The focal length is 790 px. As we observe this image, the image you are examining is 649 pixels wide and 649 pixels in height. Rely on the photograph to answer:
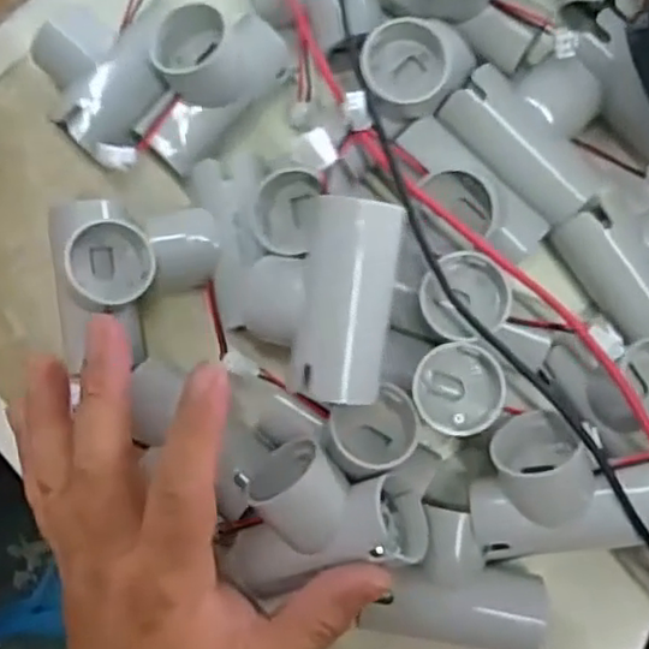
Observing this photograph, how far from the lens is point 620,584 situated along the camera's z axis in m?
0.34

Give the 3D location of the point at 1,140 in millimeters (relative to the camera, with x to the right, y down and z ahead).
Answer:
(-154, -88, 377)

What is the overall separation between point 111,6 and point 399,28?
141 mm

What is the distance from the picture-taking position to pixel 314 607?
28.9 centimetres

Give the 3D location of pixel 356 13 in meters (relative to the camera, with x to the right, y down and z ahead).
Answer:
(0.014, -0.139, 0.354)

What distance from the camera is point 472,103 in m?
0.34

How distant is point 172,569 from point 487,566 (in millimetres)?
131

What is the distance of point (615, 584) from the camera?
341 mm

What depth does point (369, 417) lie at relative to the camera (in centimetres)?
32.5

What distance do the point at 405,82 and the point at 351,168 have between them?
0.04m

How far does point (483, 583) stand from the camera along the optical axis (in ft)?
1.06

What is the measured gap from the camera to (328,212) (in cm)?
29.0

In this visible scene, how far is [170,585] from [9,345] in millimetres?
150

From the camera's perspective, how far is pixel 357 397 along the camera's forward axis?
29.6cm

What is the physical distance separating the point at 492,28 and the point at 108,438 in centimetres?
23.4

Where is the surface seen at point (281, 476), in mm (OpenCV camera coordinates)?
(-17, 60, 311)

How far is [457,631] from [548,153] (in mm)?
206

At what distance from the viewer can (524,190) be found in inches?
13.44
